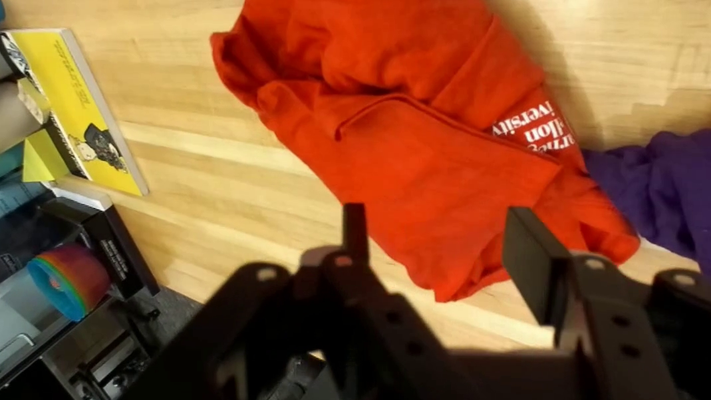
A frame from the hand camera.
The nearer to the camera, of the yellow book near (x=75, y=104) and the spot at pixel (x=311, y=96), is the spot at pixel (x=311, y=96).
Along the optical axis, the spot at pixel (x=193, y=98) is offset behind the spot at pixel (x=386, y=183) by 15.9 centimeters.
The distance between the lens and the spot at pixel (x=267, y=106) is 33.8 centimeters.
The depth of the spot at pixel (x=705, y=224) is 23.2 centimeters.
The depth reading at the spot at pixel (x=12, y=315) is 372.1 centimeters.
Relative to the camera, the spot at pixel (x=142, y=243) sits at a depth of 78.7 centimeters.
